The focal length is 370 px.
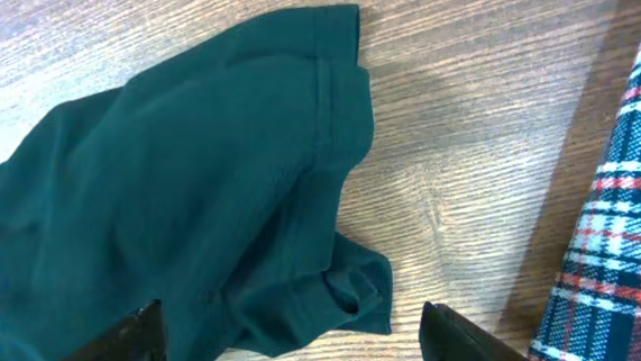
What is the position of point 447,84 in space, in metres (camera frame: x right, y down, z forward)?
(0.058, -0.044, 0.170)

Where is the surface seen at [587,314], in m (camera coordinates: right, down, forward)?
(0.099, 0.049, 0.138)

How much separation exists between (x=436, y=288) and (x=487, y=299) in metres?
0.022

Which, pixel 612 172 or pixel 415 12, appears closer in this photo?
pixel 612 172

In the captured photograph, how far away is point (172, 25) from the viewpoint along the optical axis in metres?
0.196

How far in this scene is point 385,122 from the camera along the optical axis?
0.175 meters

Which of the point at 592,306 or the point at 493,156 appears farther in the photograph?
the point at 493,156

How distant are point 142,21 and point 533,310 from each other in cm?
24.5

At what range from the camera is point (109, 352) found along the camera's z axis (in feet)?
0.209

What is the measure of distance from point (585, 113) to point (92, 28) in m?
0.257

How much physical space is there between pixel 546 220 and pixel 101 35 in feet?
0.821

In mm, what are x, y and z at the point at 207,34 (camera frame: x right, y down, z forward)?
(-61, -78, 192)

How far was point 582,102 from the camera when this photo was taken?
161mm

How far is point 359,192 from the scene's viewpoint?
0.581ft

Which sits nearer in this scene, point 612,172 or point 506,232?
point 612,172

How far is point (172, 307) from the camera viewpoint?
164 mm

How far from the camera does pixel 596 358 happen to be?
135 mm

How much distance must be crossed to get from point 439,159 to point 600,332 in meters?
0.087

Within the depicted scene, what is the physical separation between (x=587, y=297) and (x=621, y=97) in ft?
0.278

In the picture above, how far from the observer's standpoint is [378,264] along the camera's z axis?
165 millimetres

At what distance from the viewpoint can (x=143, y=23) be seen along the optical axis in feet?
0.653

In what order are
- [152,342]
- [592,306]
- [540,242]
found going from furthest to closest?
[540,242], [592,306], [152,342]

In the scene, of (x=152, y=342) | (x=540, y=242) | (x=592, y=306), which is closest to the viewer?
(x=152, y=342)
